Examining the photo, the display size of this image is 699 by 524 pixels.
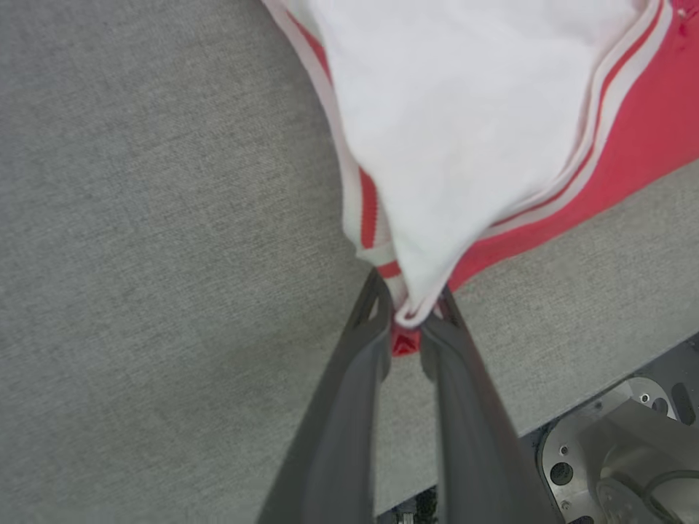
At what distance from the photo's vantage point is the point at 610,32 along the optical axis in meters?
0.13

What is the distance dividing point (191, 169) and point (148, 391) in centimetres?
8.7

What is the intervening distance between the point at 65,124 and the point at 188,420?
0.391ft

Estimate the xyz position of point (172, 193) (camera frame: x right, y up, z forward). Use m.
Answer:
(-0.065, 0.026, 0.137)

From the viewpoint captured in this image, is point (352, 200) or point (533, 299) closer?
point (352, 200)

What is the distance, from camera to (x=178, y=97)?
0.440ft

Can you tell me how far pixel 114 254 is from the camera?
0.14 meters

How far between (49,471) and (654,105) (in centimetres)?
29.1

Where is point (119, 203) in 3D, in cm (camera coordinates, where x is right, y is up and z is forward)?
(-8.3, 2.1, 13.7)

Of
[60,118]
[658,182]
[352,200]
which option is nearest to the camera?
[352,200]

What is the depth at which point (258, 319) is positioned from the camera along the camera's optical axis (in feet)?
0.48

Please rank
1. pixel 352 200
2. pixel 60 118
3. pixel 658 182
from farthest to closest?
pixel 658 182
pixel 60 118
pixel 352 200

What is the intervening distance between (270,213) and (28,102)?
9.3 cm

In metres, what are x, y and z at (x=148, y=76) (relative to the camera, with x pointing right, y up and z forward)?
(-0.073, 0.068, 0.133)

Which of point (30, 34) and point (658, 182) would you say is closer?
point (30, 34)

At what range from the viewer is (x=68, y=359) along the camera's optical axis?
142mm

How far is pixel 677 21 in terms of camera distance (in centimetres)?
13.2

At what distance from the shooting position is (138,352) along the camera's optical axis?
14.3 cm

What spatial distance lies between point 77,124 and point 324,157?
88 mm

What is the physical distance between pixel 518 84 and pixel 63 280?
180 millimetres

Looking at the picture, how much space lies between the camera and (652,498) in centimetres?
28.5

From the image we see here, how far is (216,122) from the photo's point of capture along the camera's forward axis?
0.14 meters

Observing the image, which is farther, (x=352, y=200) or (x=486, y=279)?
(x=486, y=279)
